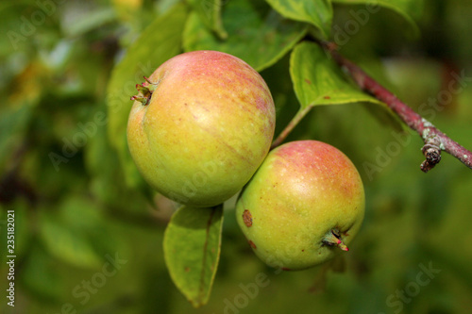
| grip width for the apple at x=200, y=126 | 0.059 metres |
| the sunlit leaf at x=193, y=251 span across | 0.024 metres |
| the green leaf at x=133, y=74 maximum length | 0.094 metres |
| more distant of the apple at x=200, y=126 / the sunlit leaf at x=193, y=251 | the sunlit leaf |
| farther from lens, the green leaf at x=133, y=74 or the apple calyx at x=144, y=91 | the green leaf |
